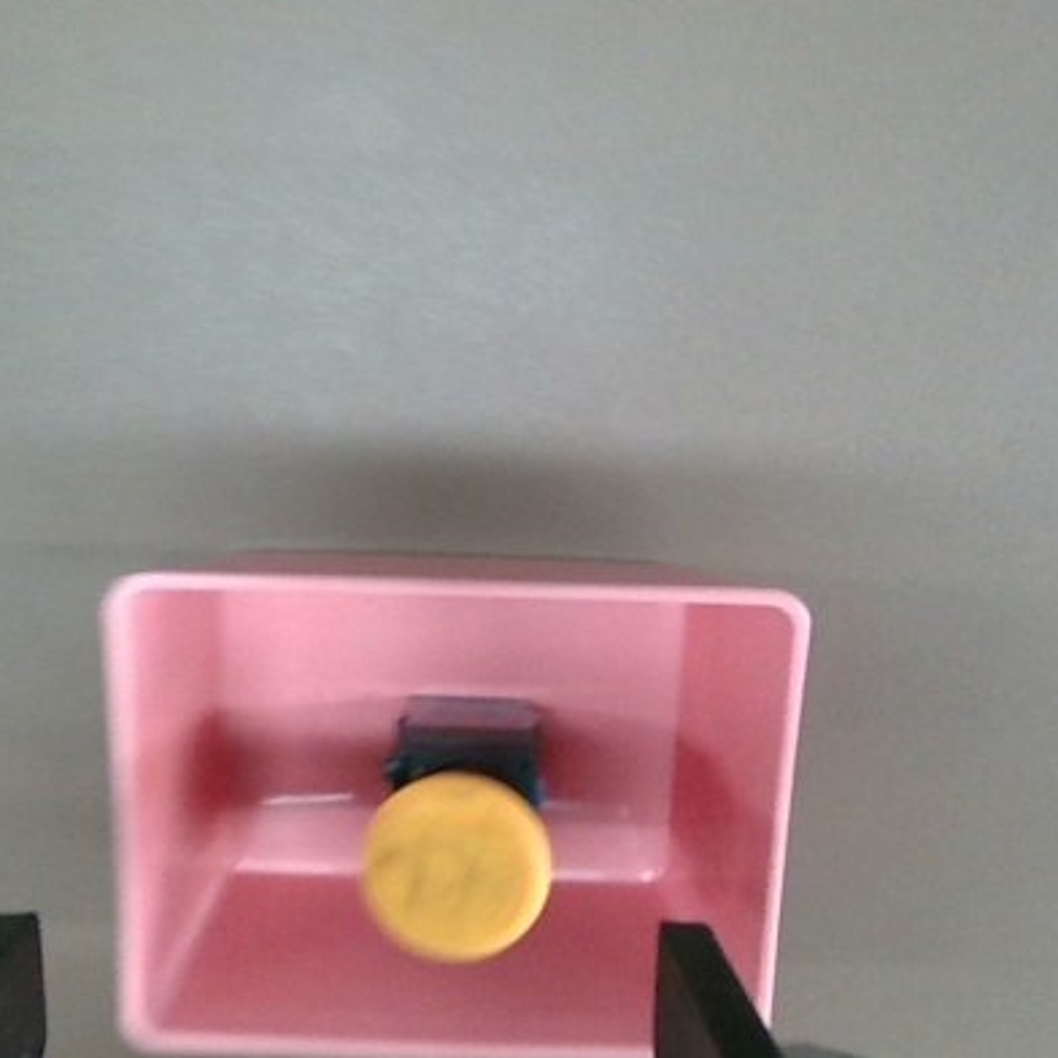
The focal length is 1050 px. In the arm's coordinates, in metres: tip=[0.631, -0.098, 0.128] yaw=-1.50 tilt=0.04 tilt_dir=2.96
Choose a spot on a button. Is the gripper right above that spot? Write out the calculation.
Button: pixel (454, 867)
Where the gripper would land: (374, 821)
Error right in the image: about 0.016 m
Error up in the image: about -0.009 m
Image right, in the arm's axes = (cos(yaw), sin(yaw)) = (cos(-1.50), sin(-1.50)) = (0.071, -0.997)
Image up, in the arm's axes = (-sin(yaw), cos(yaw)) = (0.997, 0.071)
Move = error right * image right + error up * image up = 0.016 * (0.071, -0.997) + (-0.009) * (0.997, 0.071) = (-0.008, -0.017) m
New position = tip + move = (0.631, -0.098) + (-0.008, -0.017) = (0.623, -0.115) m
Length of the move = sqrt((-0.008)^2 + (-0.017)^2) = 0.019 m
Lined up (within 0.02 m)? 0.019 < 0.02, so yes
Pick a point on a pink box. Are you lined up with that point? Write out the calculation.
Pink box: pixel (147, 805)
Where the gripper would land: (374, 821)
Error right in the image: about -0.051 m
Error up in the image: about -0.002 m
Image right, in the arm's axes = (cos(yaw), sin(yaw)) = (cos(-1.50), sin(-1.50)) = (0.071, -0.997)
Image up, in the arm's axes = (-sin(yaw), cos(yaw)) = (0.997, 0.071)
Move = error right * image right + error up * image up = -0.051 * (0.071, -0.997) + (-0.002) * (0.997, 0.071) = (-0.006, 0.051) m
New position = tip + move = (0.631, -0.098) + (-0.006, 0.051) = (0.625, -0.047) m
Length of the move = sqrt((-0.006)^2 + 0.051^2) = 0.051 m
Lined up (within 0.02 m)? 0.051 >= 0.02, so no
